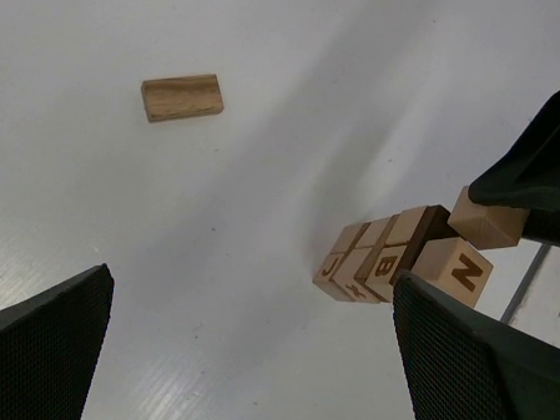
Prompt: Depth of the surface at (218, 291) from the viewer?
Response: 385 mm

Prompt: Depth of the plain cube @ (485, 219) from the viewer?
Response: 276 mm

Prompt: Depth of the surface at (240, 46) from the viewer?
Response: 421 mm

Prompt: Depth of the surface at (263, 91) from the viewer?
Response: 424 mm

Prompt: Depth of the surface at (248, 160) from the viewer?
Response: 410 mm

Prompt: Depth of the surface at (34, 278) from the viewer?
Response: 336 mm

